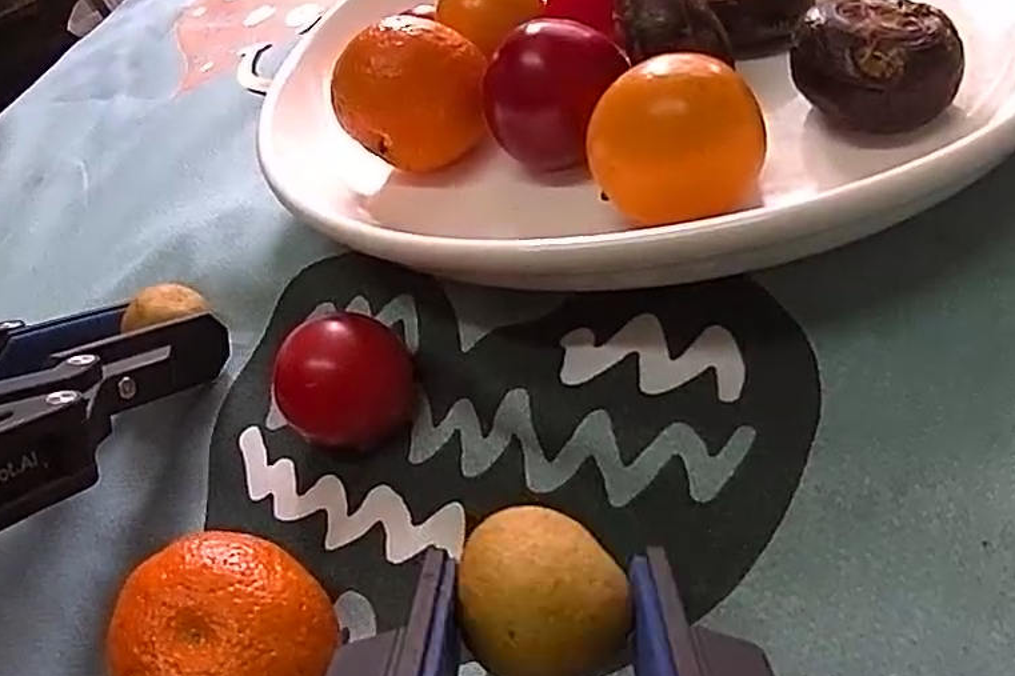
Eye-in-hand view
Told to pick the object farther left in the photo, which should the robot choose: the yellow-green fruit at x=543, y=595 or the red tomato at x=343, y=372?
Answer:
the red tomato
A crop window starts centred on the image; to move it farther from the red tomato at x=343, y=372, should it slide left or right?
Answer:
right
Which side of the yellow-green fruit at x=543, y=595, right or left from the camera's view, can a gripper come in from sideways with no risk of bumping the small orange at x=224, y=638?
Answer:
right
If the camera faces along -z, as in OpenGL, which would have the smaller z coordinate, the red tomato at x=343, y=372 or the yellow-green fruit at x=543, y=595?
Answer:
the red tomato
